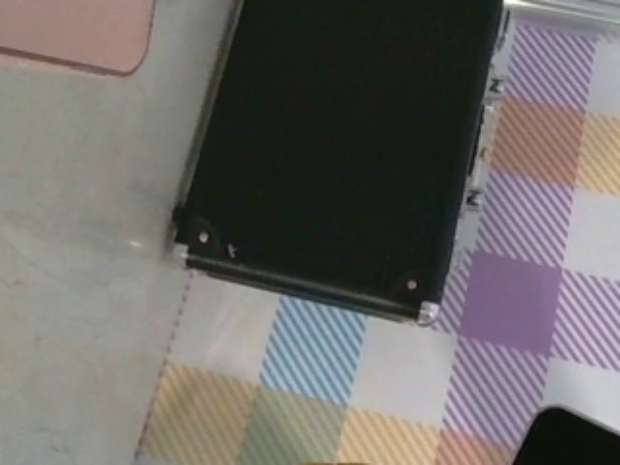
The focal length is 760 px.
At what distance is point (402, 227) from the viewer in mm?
563

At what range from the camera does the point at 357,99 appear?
0.58 meters

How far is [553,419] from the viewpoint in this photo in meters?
0.18

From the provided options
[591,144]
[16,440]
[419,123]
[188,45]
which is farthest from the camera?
[591,144]

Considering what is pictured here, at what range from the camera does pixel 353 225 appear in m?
0.57

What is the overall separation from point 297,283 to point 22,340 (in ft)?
0.74

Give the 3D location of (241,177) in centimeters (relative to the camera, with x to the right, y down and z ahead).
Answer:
(-5.2, -4.2, 58.3)

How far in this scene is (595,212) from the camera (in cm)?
75.8

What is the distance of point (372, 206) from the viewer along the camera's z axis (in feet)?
1.87

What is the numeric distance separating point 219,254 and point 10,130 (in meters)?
0.26

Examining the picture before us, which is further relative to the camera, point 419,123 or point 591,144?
point 591,144

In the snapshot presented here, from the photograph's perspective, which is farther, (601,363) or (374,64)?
(601,363)

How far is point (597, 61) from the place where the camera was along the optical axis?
809 mm

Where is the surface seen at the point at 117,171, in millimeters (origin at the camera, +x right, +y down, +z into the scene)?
(-116, -37, 461)

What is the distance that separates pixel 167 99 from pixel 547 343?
428mm

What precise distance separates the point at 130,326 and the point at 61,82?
0.769 ft

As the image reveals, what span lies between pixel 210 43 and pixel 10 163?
0.918 feet

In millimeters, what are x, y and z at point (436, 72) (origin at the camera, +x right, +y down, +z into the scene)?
(98, -124, 583)

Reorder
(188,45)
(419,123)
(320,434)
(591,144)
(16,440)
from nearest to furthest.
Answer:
(16,440)
(188,45)
(419,123)
(320,434)
(591,144)

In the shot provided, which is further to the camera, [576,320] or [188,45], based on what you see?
[576,320]

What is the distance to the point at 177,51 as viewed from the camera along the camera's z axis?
515mm

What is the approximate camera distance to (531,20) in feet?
2.71

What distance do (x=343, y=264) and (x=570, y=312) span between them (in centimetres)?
28.5
